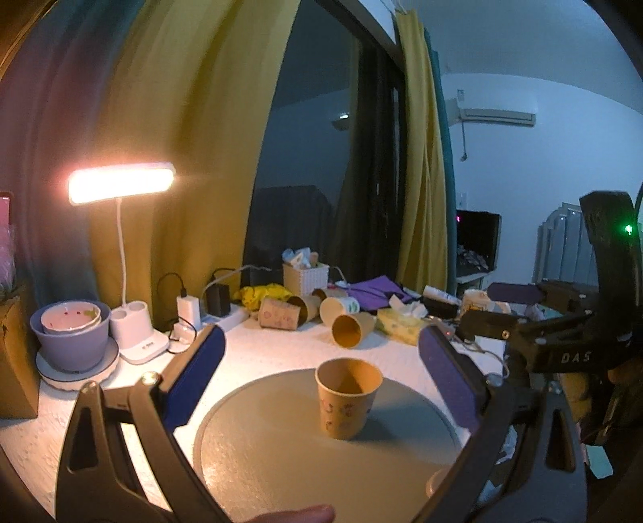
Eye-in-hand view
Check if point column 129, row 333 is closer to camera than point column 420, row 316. yes
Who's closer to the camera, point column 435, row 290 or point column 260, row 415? point column 260, row 415
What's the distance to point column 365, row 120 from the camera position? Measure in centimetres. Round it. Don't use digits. ninety-three centimetres
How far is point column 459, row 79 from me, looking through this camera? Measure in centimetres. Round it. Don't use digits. one hundred fifty-eight centimetres
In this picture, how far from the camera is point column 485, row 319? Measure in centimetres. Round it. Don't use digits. nineteen centimetres
